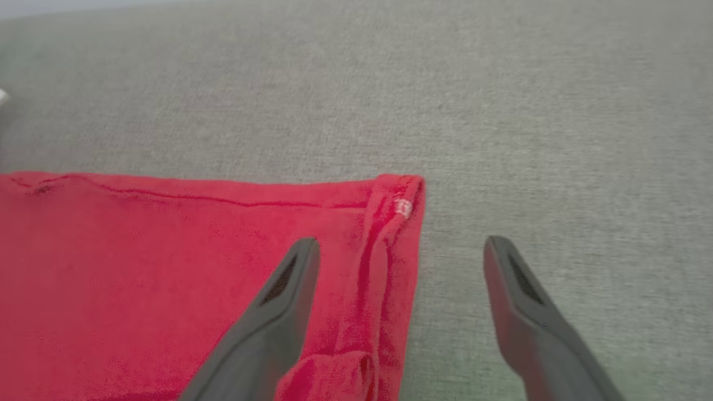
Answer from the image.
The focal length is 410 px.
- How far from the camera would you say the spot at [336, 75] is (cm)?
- Around 24.5 cm
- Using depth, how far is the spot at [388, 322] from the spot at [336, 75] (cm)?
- Around 15.1 cm
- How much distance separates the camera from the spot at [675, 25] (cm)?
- Around 23.0 cm
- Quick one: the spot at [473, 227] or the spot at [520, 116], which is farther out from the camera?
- The spot at [520, 116]
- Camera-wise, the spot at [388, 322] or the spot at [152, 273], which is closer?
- The spot at [388, 322]
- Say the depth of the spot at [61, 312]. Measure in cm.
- Around 19.4 cm
